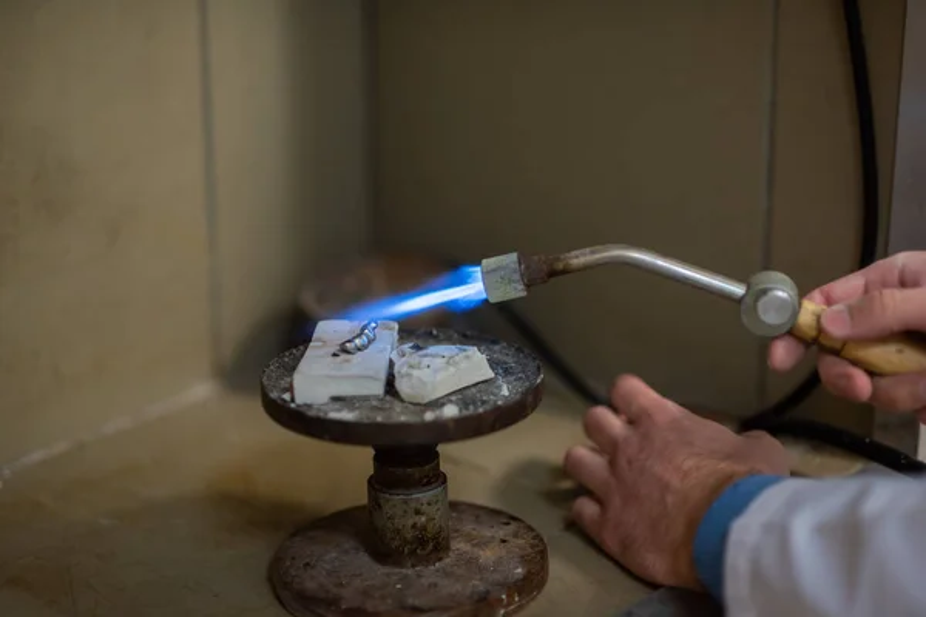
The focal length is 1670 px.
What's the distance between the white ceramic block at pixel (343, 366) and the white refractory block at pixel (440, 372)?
About 65 millimetres
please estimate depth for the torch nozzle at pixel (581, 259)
About 1166 millimetres
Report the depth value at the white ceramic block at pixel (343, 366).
About 1102 millimetres
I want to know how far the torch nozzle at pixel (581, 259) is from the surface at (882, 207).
About 330 millimetres
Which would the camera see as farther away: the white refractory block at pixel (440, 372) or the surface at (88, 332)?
The surface at (88, 332)
